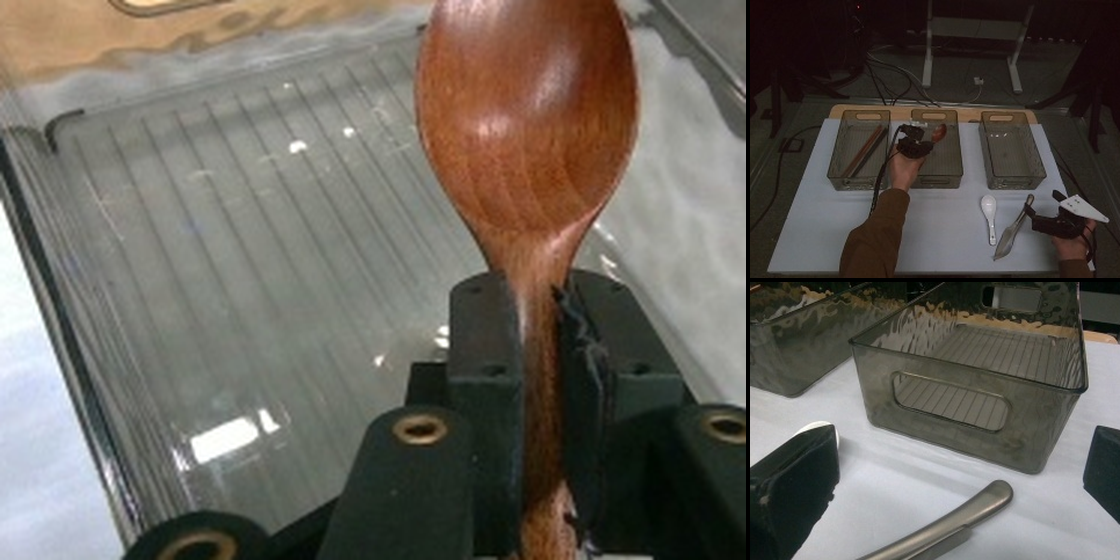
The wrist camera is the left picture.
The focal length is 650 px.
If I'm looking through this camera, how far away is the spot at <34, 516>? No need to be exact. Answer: Somewhere near 0.16 meters.
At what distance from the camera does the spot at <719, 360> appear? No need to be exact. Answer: Approximately 0.18 meters.
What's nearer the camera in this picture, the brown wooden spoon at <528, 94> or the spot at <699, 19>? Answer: The brown wooden spoon at <528, 94>, I think.
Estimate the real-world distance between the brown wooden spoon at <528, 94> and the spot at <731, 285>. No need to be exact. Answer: It's about 0.10 meters.
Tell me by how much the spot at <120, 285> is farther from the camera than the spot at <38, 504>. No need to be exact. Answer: It's 0.03 meters deeper.
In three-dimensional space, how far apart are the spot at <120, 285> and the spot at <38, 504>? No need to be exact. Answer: approx 0.06 meters
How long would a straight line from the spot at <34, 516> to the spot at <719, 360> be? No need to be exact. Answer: The distance is about 0.19 meters.
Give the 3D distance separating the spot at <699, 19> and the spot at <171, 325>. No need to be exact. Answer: Roughly 0.23 meters in a straight line.
